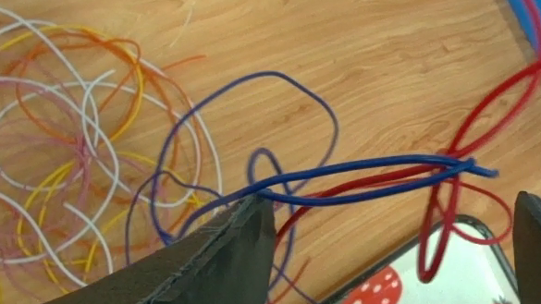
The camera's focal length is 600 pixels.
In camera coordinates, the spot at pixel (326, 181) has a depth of 484 millimeters.
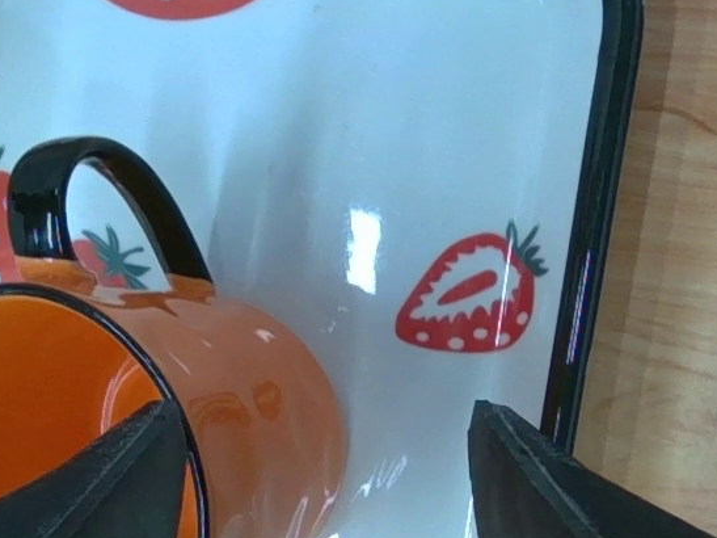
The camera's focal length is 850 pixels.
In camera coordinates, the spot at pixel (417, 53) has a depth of 228 millimeters.
